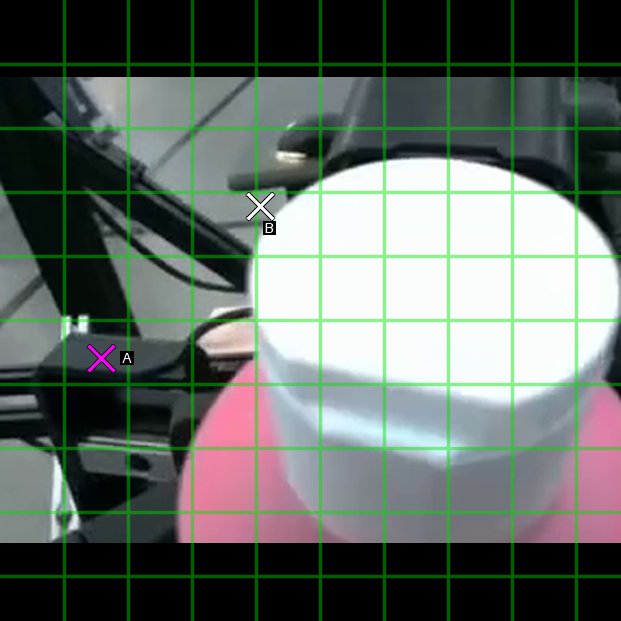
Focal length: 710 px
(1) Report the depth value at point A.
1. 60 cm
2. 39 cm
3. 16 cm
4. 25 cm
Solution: 3
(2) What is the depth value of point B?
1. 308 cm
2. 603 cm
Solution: 1
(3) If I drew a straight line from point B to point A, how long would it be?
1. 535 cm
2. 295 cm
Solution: 2
